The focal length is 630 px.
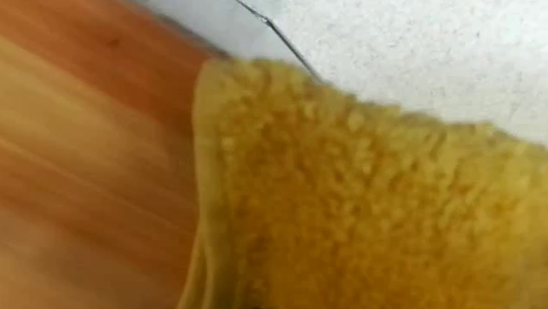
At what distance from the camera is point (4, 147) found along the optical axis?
0.11 meters

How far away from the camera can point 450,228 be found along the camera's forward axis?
117 mm

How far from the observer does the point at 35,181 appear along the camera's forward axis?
11.5cm

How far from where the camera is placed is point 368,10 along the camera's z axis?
673 millimetres

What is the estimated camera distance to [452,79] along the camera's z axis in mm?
706

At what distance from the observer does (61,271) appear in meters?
0.12

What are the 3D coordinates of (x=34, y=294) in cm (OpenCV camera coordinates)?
(-4.7, 2.8, 12.2)

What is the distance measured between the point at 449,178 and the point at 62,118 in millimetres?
70

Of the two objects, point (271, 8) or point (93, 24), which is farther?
point (271, 8)

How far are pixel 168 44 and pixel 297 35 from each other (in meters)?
0.58

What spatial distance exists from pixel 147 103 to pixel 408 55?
24.10 inches

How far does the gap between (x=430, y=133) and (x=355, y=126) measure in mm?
15

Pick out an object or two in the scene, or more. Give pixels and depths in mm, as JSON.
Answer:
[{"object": "yellow towel", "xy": [387, 247], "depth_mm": 118}]

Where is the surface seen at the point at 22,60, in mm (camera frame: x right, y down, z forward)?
(-42, -15, 108)

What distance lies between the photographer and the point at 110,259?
12.1cm

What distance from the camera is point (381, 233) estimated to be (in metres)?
0.12

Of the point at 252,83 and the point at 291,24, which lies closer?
the point at 252,83
